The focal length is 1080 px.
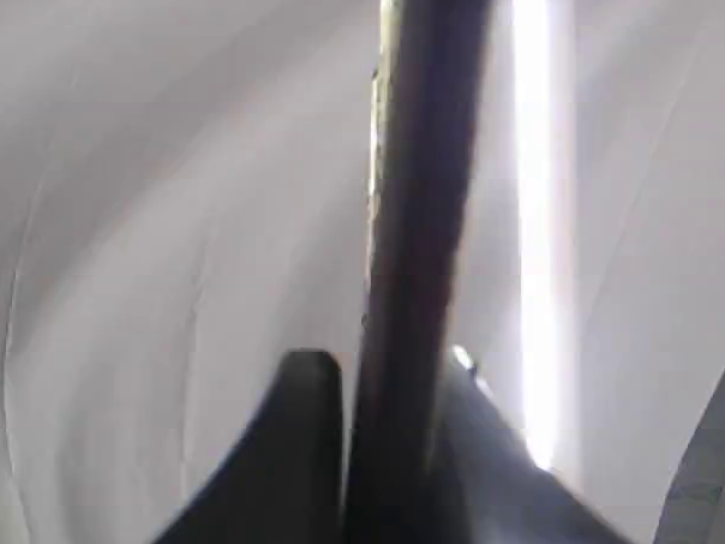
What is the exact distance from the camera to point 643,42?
128.3 cm

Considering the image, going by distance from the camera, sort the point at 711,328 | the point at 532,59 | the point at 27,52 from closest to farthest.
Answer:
1. the point at 532,59
2. the point at 27,52
3. the point at 711,328

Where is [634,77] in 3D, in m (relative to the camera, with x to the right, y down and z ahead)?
(0.331, -0.236, 1.304)

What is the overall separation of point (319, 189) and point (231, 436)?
445 millimetres

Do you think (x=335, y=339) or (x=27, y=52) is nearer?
(x=27, y=52)

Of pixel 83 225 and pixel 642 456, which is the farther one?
pixel 642 456

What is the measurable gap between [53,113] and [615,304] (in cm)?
78.6

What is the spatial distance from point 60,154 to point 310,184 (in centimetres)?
32.0

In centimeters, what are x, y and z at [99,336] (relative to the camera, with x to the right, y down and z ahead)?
(-36.6, 8.9, 151.5)

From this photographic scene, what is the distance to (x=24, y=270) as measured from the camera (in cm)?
145.0

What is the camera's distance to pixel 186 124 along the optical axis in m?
1.349

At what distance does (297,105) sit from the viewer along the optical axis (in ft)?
4.402

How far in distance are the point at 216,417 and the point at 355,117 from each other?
20.89 inches

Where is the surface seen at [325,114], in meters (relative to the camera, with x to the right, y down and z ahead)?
(-0.046, -0.198, 1.352)

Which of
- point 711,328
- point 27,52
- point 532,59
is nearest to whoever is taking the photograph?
point 532,59

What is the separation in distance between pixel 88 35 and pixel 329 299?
1.608ft

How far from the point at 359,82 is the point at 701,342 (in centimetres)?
62.4

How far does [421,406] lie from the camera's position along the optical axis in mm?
92

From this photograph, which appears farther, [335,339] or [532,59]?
[335,339]

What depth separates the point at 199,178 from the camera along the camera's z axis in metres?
1.393

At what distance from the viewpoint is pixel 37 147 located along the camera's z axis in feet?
4.447

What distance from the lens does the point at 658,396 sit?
1605 mm

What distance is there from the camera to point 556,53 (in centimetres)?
32.3
